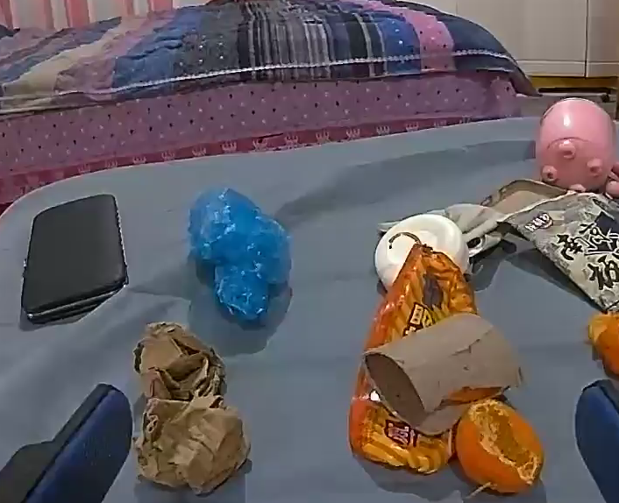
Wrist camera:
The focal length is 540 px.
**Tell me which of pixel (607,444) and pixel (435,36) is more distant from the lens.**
pixel (435,36)

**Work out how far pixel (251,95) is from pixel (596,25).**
234 cm

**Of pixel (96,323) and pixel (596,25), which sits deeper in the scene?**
pixel (596,25)

